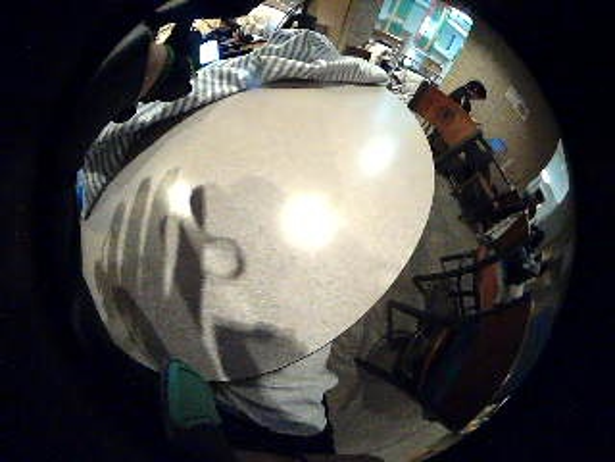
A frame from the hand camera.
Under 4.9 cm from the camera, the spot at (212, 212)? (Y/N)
N
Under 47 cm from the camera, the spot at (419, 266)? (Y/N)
N
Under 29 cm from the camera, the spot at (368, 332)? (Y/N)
N
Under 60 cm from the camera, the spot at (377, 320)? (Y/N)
N
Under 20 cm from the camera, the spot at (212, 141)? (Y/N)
Y
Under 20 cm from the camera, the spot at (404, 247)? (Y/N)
Y
